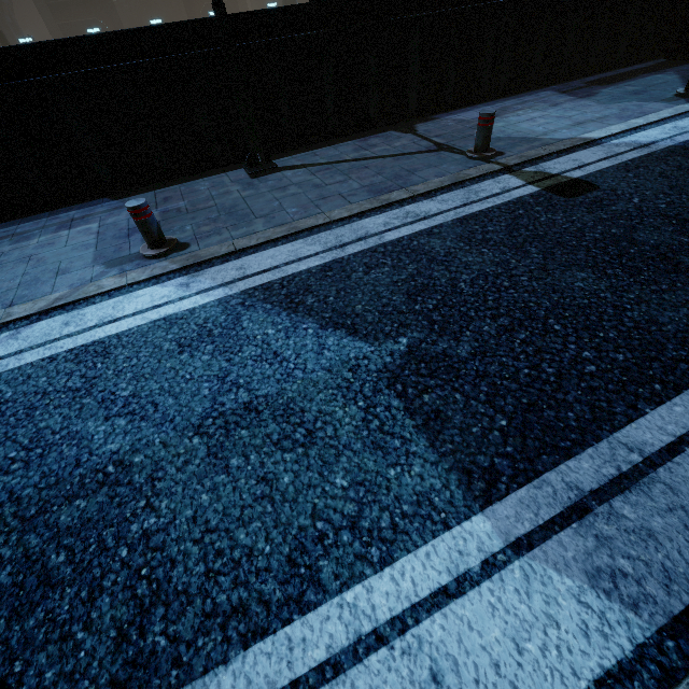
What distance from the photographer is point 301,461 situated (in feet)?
7.07

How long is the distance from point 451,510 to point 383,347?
1.29 meters

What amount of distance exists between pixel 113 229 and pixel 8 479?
151 inches

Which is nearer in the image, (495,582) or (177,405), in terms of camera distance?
(495,582)

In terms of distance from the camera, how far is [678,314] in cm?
270

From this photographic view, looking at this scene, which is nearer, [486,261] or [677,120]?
[486,261]

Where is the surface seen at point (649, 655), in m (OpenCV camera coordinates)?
(1.26, 1.29, 1.43)

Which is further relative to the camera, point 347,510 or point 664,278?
point 664,278

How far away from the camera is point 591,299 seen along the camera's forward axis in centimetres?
291

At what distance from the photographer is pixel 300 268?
372 cm

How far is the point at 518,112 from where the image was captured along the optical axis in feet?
23.0

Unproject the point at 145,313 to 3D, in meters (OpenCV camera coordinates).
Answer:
(-1.98, -0.31, 3.43)

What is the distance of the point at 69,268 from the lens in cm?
425

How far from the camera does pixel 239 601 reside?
5.50 feet

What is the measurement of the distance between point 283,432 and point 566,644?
5.71 feet

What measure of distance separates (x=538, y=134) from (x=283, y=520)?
7.18 meters

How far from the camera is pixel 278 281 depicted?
3590mm

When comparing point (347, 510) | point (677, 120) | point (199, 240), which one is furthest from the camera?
point (677, 120)

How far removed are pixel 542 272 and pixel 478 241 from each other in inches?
30.6

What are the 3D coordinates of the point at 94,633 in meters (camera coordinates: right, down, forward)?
(-1.19, 1.38, 1.64)

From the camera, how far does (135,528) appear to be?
6.47 feet

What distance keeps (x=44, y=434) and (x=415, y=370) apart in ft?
9.01

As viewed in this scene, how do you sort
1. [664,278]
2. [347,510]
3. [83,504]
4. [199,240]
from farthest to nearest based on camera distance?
[199,240], [664,278], [83,504], [347,510]
